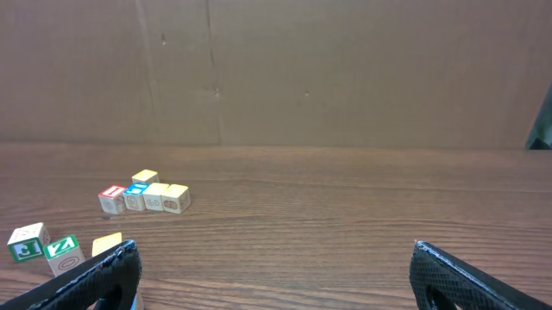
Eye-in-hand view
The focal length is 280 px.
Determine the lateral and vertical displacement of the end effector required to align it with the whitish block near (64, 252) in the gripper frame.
Left by 236 mm and down by 159 mm.
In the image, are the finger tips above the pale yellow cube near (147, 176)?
No.
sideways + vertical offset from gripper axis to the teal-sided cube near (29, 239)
Left by 295 mm and down by 162 mm.
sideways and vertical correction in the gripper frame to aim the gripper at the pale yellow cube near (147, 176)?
Left by 210 mm and down by 154 mm.
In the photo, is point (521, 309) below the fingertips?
Yes.
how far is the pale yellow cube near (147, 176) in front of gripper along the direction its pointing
~328 mm.
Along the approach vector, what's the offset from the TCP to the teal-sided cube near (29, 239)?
~187 mm.
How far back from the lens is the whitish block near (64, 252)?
~311 mm.
